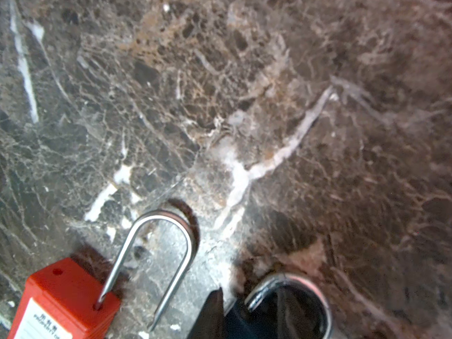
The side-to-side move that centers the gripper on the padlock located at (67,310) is 8.0 cm to the left.
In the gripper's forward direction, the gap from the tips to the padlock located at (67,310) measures 0.7 cm.
